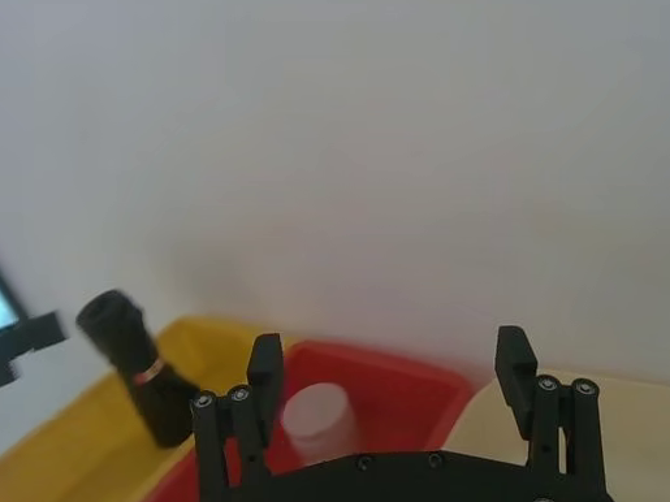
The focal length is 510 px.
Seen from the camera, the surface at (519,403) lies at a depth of 14.7 cm.
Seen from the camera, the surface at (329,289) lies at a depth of 46.1 cm.
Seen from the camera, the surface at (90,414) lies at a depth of 51.7 cm.
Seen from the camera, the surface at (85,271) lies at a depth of 71.8 cm.
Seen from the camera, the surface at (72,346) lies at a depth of 75.7 cm.
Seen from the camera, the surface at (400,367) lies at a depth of 41.3 cm.
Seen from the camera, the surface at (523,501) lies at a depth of 9.9 cm.
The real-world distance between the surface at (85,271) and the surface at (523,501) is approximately 72.4 cm.
